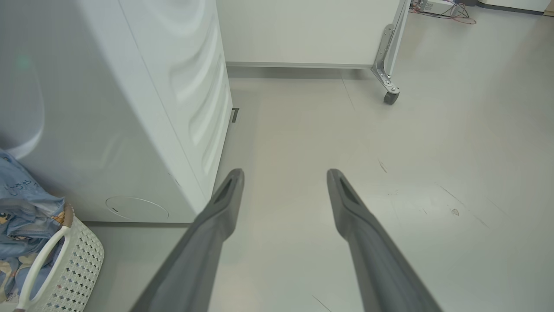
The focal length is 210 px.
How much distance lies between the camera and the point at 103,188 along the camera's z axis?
33.4 centimetres

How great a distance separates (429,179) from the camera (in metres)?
0.550

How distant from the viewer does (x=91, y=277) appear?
364 mm

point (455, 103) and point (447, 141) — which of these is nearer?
point (447, 141)

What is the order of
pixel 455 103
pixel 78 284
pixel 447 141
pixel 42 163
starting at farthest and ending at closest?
1. pixel 455 103
2. pixel 447 141
3. pixel 78 284
4. pixel 42 163

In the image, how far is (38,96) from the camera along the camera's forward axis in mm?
209

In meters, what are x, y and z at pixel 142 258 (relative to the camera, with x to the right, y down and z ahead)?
(-0.262, 0.173, 0.417)

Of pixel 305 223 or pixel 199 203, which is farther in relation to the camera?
pixel 305 223

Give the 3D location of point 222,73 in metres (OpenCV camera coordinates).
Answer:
(-0.146, -0.278, 0.601)

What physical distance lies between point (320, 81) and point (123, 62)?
841 mm

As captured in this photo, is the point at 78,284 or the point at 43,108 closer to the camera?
the point at 43,108

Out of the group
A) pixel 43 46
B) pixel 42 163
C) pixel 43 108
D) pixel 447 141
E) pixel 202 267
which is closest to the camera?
pixel 202 267

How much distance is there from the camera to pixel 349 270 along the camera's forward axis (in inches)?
15.96

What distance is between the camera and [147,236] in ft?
1.468

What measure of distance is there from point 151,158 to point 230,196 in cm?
24.1

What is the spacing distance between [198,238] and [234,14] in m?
0.871

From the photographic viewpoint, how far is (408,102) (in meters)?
0.803

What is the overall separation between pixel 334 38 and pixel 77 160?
84.4cm

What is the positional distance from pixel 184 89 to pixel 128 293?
1.233 ft

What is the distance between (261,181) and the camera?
0.550 meters

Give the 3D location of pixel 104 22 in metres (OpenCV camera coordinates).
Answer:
(-0.145, -0.127, 0.175)

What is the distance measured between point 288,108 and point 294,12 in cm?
32.0

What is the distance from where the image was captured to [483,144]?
2.104 ft
